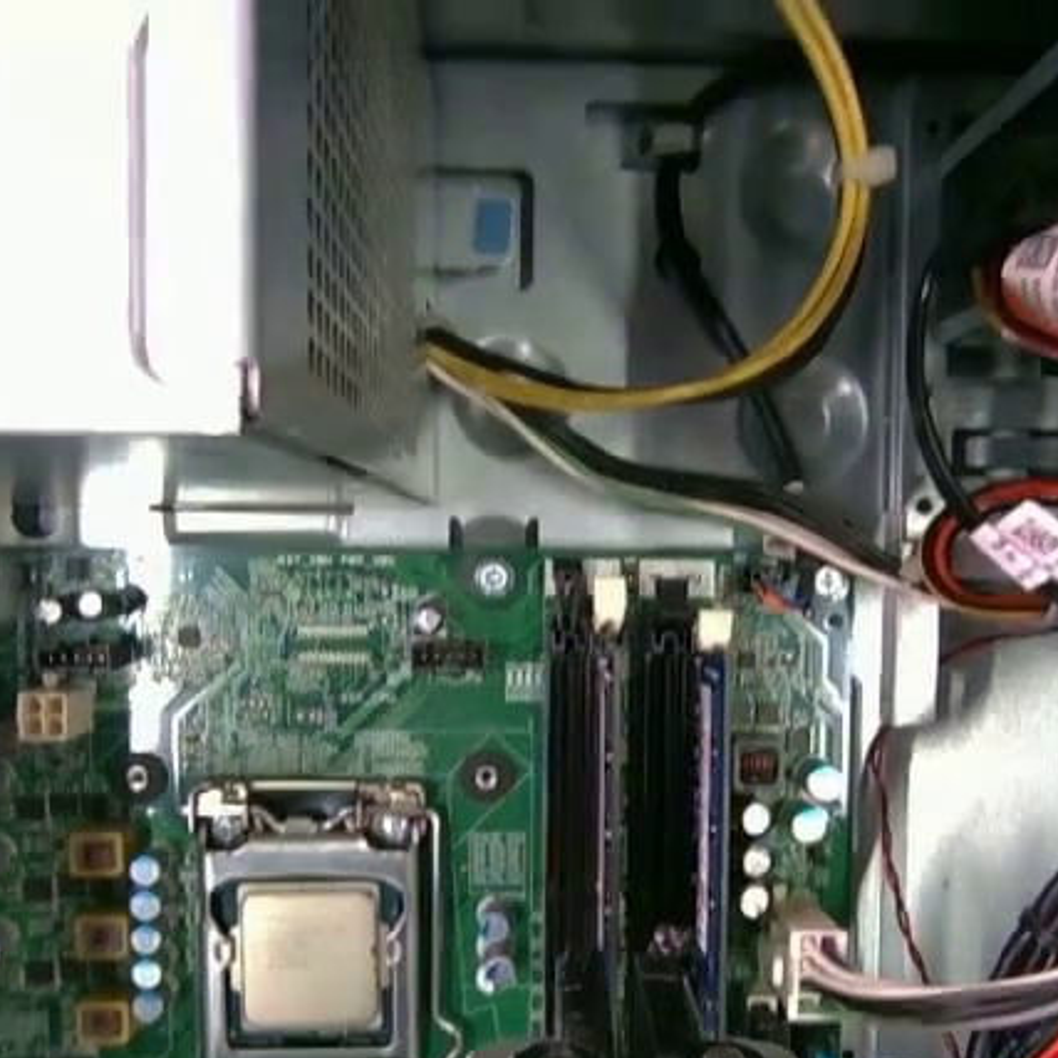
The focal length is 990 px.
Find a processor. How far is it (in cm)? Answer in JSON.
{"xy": [315, 957], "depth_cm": 21.0}
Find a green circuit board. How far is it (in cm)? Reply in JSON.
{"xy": [491, 645], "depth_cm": 21.4}
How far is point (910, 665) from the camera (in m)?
0.224
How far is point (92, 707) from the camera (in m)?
0.210
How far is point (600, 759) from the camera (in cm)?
20.9
